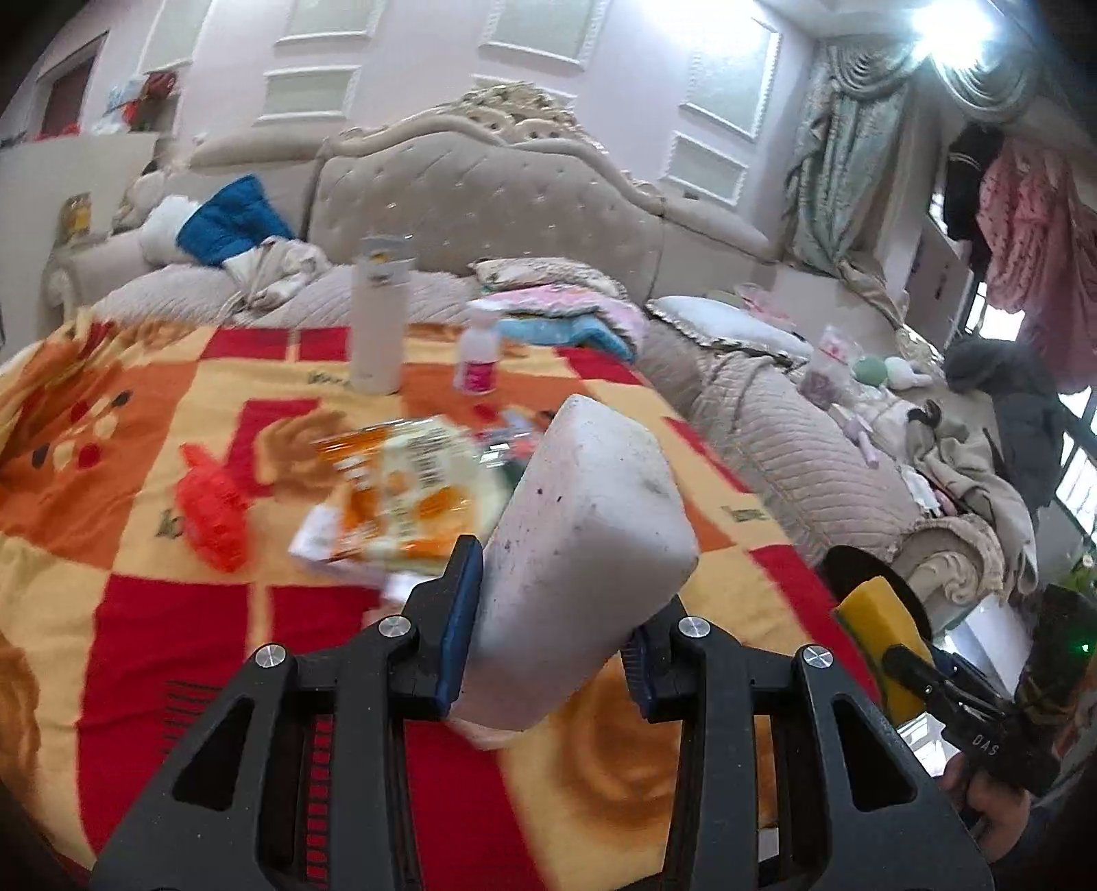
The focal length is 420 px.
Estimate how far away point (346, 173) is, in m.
1.269
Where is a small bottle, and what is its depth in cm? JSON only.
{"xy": [478, 347], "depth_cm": 46.7}
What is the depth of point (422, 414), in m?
0.426
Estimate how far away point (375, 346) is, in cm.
41.3
